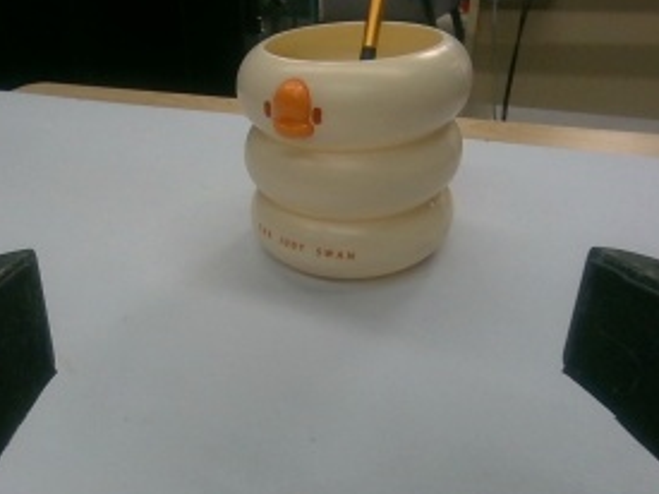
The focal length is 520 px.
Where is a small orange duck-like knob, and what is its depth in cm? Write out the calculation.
Location: (293, 109)
Edge pixels: (282, 84), (300, 138)
Size in the image = √((300 - 282)² + (138 - 84)²) = 57 px
Actual size ≈ 2.2 cm
Depth = focal length × actual size / size in the image = 520 × 2.2 / 57 = 20.1 cm
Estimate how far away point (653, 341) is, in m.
0.070
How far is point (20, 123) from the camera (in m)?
0.497
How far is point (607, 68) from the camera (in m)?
1.264
